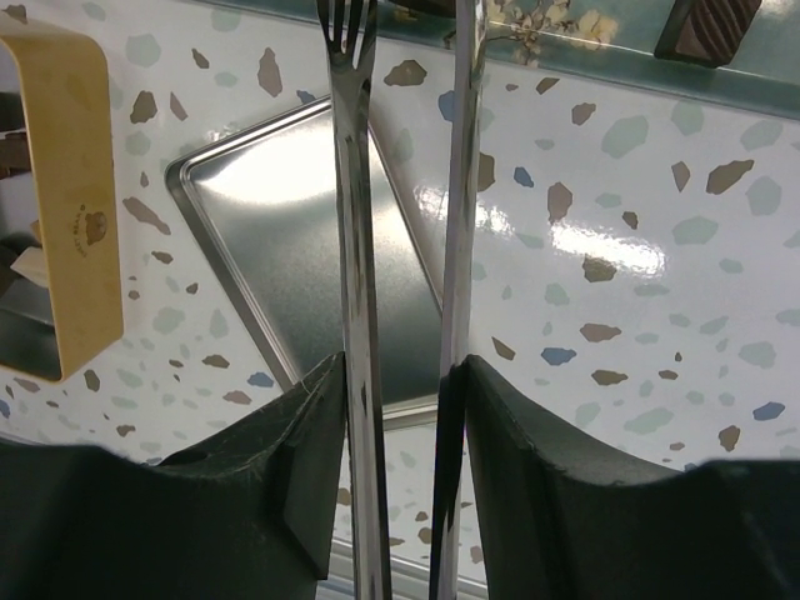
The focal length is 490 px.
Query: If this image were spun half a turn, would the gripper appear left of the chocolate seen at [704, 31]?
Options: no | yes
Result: no
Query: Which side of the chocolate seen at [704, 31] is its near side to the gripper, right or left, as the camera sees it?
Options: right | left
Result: left
